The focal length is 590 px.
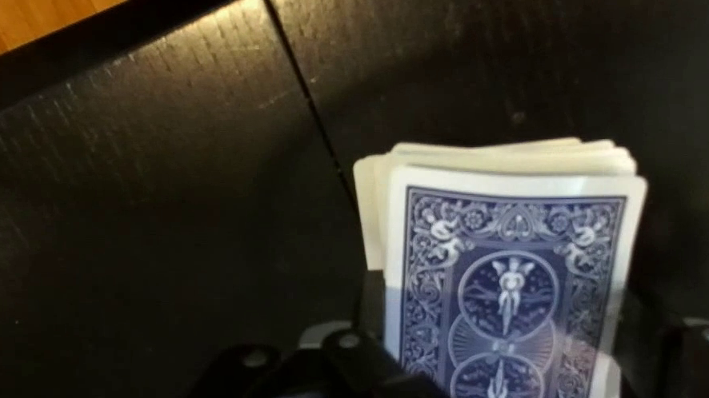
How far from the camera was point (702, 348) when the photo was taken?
11.1 cm

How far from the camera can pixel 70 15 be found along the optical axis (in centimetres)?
104.1

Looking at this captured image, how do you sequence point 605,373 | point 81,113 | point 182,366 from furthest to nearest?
point 182,366, point 81,113, point 605,373

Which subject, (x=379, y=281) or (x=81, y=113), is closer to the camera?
(x=379, y=281)

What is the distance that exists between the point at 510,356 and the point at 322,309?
6.5 cm

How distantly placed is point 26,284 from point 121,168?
66mm

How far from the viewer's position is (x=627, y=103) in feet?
0.486

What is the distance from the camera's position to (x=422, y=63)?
15.9 cm

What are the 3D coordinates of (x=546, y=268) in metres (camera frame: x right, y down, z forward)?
(0.049, 0.018, 0.146)

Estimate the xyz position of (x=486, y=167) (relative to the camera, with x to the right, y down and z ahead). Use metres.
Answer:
(0.033, -0.008, 0.146)

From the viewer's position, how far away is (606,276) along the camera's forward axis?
0.146m

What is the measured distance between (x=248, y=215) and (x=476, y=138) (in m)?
0.075

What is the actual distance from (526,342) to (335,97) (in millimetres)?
86

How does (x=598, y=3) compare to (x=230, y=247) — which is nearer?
(x=598, y=3)

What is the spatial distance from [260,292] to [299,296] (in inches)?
0.54

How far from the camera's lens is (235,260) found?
19.4 cm

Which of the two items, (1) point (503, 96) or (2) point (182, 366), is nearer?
(1) point (503, 96)

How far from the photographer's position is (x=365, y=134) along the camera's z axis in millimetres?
169

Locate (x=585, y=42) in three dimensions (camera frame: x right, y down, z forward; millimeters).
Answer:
(58, -39, 147)

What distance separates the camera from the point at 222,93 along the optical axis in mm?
176

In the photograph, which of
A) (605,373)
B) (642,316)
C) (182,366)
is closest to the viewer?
(642,316)

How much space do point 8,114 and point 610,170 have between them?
0.183m

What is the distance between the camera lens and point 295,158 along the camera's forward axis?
177mm
